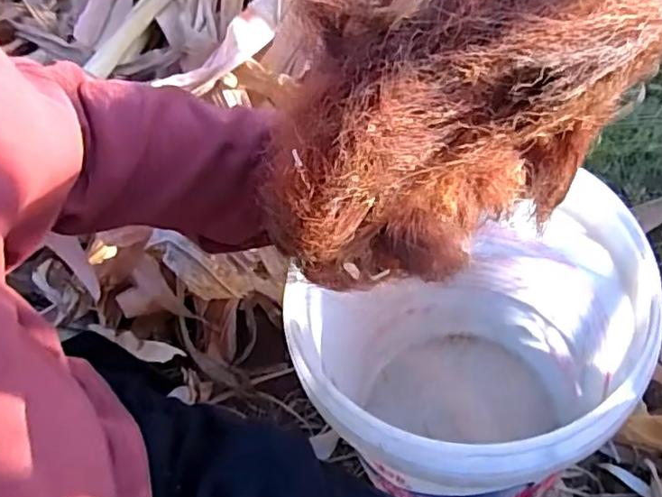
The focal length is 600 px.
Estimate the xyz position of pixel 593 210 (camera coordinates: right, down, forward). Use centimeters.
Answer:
(24.1, -3.5, 53.3)

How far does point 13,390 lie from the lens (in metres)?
0.209

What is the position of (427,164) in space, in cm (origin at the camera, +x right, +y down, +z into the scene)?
(5.2, -4.6, 32.2)

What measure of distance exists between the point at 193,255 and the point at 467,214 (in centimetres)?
26.0

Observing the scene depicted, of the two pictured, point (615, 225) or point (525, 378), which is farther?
point (525, 378)

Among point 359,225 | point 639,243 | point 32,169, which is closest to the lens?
point 32,169

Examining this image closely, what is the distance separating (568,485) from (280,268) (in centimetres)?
44.0

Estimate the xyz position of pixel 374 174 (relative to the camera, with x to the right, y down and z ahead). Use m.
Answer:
(0.023, -0.039, 0.312)

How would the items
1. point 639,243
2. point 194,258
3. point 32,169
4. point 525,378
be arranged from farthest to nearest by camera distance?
point 525,378 > point 194,258 > point 639,243 > point 32,169

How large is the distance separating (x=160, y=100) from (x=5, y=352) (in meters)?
0.243

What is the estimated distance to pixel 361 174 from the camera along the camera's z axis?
12.10 inches

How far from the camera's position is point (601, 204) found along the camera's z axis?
523mm

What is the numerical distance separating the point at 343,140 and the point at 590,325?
17.77 inches

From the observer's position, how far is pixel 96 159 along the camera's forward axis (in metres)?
0.384

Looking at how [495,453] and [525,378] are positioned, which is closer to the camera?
[495,453]

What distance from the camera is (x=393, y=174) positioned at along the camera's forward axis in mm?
318

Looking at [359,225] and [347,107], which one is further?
[359,225]

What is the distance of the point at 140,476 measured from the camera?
332 mm

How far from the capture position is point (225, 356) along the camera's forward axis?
81.5 cm

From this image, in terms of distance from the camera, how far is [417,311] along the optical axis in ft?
2.607

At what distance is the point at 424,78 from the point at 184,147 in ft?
0.628

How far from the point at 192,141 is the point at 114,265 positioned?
358mm

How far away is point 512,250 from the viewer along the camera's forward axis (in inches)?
26.66
